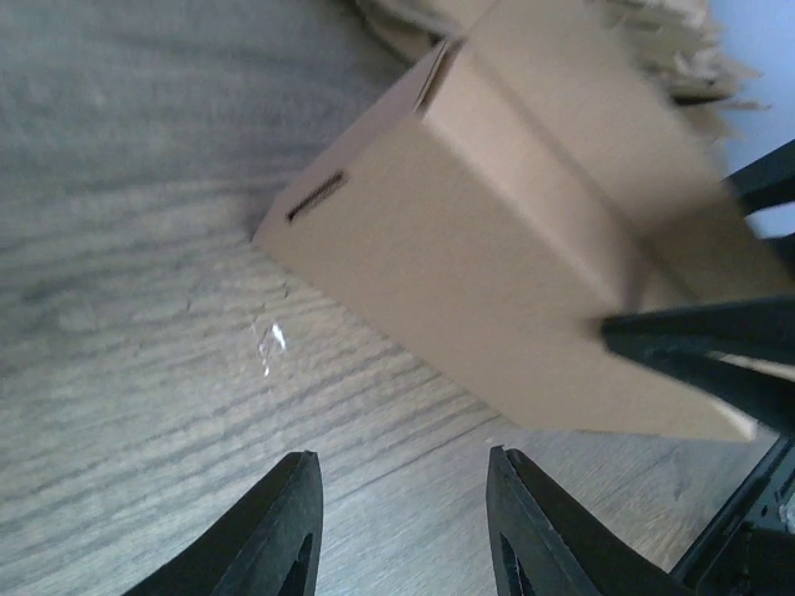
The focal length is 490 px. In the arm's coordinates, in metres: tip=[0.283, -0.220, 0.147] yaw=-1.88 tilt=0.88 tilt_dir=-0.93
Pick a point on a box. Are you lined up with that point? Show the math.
Box: pixel (481, 222)
Spot straight below the gripper: (219, 449)
Offset right in the picture ≈ 0.043 m
Offset up in the picture ≈ 0.070 m
Picture right, in the arm's axes = (cos(yaw), sin(yaw)) = (cos(-1.88), sin(-1.88)) = (-0.304, -0.953)
Picture up, in the arm's axes = (-sin(yaw), cos(yaw)) = (0.953, -0.304)
Move = offset right * picture right + offset up * picture up = 0.043 * (-0.304, -0.953) + 0.070 * (0.953, -0.304) = (0.054, -0.062) m
Target = tip + move = (0.283, -0.220) + (0.054, -0.062) = (0.337, -0.282) m
Distance to move = sqrt(0.054^2 + (-0.062)^2) = 0.082 m
Lined up (within 0.02 m)? 0.082 >= 0.02, so no
